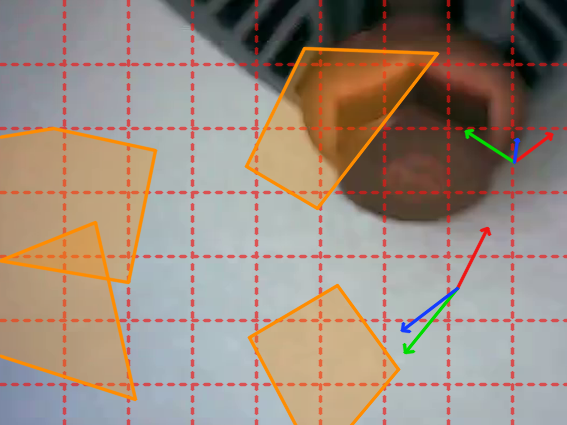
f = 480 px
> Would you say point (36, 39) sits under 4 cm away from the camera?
no
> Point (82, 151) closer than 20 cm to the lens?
yes
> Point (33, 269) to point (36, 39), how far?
~5.0 cm
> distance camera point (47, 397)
~12.6 cm
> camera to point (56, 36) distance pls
~9.5 cm
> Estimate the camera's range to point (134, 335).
~12.8 cm
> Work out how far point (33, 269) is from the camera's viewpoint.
~11.2 cm
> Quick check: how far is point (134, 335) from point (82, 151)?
~5.1 cm
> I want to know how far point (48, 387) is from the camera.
~12.5 cm
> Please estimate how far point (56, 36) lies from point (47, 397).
~8.9 cm
